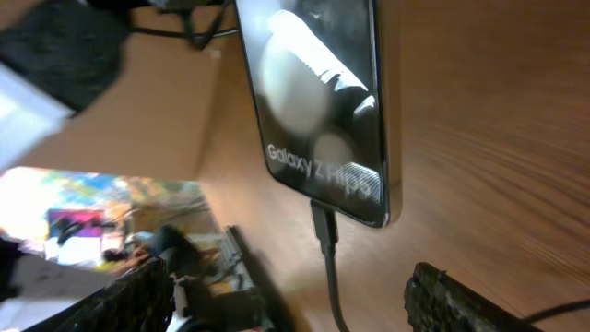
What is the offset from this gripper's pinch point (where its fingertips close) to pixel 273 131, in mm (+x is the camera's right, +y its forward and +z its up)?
(-7, 25, 48)

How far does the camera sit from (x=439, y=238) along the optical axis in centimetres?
27.7

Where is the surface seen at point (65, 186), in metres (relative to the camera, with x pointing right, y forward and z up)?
(-1.627, 2.130, -0.155)

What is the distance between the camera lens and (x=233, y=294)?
0.481 m

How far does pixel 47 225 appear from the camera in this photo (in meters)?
2.111

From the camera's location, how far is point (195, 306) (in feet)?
1.398

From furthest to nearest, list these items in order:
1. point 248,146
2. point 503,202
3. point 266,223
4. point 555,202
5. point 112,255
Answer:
point 112,255
point 248,146
point 266,223
point 503,202
point 555,202

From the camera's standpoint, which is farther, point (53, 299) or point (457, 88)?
point (53, 299)

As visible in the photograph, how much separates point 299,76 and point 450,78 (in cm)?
24.2

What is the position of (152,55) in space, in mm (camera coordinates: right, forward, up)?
(-347, 737, 271)

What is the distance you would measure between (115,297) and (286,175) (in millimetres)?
73

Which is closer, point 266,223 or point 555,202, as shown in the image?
point 555,202

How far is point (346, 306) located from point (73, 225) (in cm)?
245.0

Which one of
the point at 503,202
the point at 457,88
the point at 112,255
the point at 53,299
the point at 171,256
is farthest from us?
the point at 112,255

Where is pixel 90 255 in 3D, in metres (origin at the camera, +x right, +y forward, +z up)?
(-1.440, 2.118, -0.648)

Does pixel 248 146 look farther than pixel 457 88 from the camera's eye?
Yes

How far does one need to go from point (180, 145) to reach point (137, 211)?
1783mm

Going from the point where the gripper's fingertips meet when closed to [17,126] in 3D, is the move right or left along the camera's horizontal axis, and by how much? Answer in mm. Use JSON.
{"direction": "left", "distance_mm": 179}

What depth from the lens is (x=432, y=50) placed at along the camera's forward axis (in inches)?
11.75

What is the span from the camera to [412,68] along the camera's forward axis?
317 millimetres

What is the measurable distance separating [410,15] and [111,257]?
7.679ft

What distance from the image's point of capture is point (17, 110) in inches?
7.37

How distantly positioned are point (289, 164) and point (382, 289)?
264 mm

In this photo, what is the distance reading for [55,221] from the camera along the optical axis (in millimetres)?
2107

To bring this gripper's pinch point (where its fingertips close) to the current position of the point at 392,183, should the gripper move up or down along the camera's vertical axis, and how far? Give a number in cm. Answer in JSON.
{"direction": "up", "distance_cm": 2.9}

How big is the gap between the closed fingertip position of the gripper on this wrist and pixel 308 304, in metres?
0.372

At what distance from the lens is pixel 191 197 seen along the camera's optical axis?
2656mm
